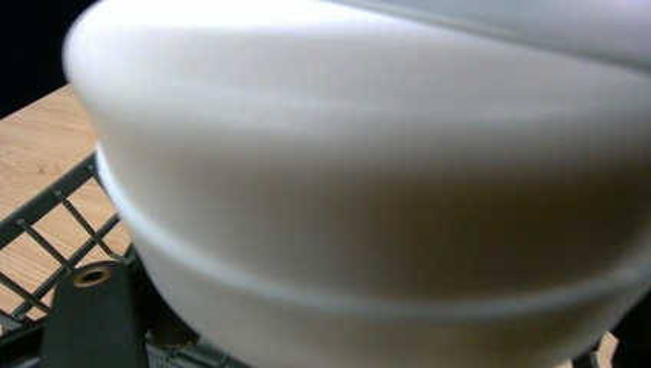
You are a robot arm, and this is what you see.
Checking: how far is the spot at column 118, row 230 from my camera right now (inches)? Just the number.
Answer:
10.6
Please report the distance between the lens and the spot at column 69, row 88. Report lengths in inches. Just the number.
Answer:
17.9
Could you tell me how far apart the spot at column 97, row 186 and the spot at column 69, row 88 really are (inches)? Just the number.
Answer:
9.6
